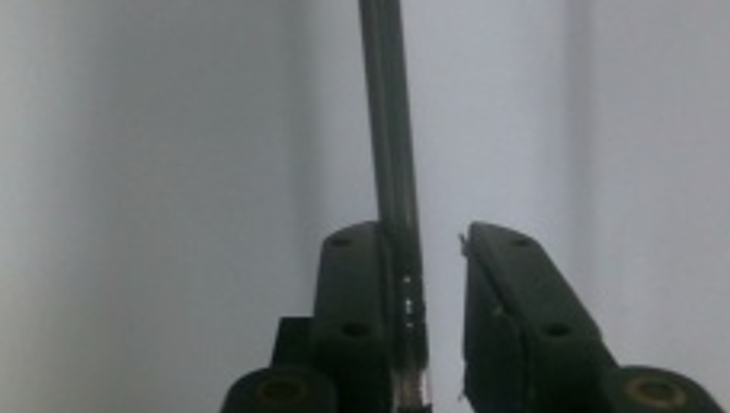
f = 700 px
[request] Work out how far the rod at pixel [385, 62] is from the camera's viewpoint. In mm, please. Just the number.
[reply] 90
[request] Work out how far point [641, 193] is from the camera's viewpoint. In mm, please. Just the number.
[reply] 170
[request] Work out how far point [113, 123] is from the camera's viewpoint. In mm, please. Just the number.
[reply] 175
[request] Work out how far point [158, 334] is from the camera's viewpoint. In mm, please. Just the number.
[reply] 174
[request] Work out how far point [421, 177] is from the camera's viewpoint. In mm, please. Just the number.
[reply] 172
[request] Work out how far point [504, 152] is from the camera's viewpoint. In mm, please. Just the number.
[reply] 171
